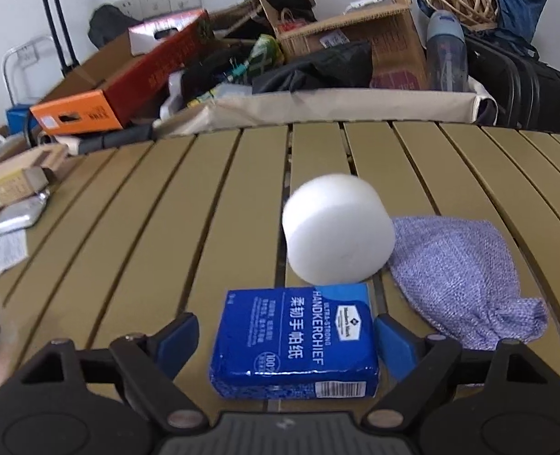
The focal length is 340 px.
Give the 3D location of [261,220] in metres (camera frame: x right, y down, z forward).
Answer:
(-0.015, -0.006, 0.266)

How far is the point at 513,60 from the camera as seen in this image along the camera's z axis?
35.6cm

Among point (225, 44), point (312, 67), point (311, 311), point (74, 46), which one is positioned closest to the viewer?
point (311, 311)

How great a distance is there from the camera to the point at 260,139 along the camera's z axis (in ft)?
1.260

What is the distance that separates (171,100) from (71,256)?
1.074 ft

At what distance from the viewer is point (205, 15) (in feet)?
1.944

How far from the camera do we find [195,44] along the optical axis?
0.585 m

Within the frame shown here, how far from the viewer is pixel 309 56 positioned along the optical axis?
417mm

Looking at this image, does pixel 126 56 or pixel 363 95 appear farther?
pixel 126 56

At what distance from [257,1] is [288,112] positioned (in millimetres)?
493

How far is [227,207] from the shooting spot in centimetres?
28.5

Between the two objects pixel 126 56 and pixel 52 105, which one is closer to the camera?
pixel 52 105

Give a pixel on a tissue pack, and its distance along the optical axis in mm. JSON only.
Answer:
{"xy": [295, 339], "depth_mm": 128}

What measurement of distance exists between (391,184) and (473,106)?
0.257m

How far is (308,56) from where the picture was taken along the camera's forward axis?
0.417m

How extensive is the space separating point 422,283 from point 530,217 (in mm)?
149

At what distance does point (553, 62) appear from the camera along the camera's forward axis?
72.8 cm

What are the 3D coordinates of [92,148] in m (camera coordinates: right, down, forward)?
(-0.310, -0.131, 0.492)
